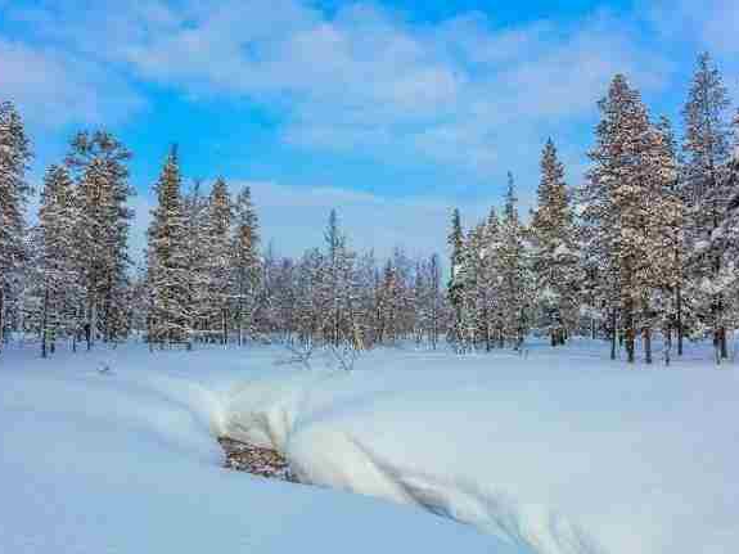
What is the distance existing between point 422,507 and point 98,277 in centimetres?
3111

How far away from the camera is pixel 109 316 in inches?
1561

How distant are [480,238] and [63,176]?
3366cm

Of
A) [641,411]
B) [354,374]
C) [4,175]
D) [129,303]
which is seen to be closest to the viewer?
[641,411]

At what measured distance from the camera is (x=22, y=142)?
28318 millimetres

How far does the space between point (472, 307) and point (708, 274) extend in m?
23.4

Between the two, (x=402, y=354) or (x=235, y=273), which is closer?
(x=402, y=354)

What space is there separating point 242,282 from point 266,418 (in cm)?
3290

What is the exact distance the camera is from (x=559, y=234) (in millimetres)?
38255

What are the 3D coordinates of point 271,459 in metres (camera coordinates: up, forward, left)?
(-4.61, 14.21, 2.47)

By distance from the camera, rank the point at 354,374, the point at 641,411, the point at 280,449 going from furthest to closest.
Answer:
the point at 354,374, the point at 280,449, the point at 641,411

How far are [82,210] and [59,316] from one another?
617 centimetres

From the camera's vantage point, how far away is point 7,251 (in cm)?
2635

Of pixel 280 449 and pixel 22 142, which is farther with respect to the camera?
pixel 22 142

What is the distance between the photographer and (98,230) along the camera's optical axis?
3360cm

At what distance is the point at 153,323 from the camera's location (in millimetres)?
36860

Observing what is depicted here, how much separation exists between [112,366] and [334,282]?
36.1 meters

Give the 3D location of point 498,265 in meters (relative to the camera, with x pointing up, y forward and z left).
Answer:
(0.91, 45.08, -10.13)

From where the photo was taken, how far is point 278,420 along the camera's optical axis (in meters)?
15.8

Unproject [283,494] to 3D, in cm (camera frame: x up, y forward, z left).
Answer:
(-301, 782, 120)

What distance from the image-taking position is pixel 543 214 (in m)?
39.1

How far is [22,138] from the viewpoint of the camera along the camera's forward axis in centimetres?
2827

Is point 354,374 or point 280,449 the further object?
point 354,374
